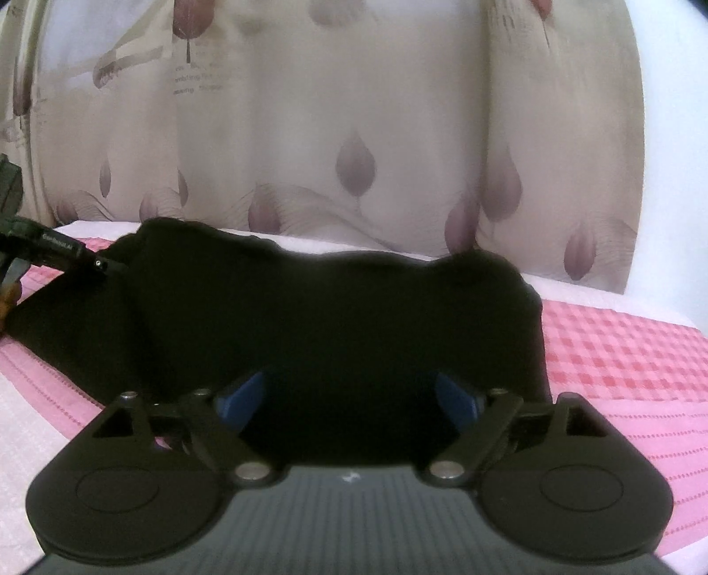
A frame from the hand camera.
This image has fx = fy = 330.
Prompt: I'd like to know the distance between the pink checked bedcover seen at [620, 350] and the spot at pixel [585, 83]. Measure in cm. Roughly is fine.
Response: 32

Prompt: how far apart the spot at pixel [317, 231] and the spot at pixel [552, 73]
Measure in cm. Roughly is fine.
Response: 38

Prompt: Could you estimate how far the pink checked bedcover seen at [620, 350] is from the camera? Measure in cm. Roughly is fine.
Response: 24

